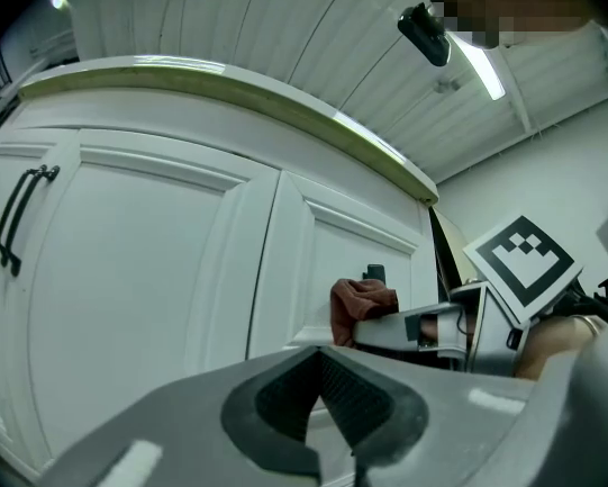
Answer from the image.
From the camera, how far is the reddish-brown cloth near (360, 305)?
13.5 cm.
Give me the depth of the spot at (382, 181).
29.4 cm.
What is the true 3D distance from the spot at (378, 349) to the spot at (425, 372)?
8.1 cm.
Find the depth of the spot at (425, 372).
5.3 cm.
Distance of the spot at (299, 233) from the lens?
18.5 cm.
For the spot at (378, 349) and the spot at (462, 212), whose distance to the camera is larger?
The spot at (462, 212).
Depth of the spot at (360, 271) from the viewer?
21.3 cm.
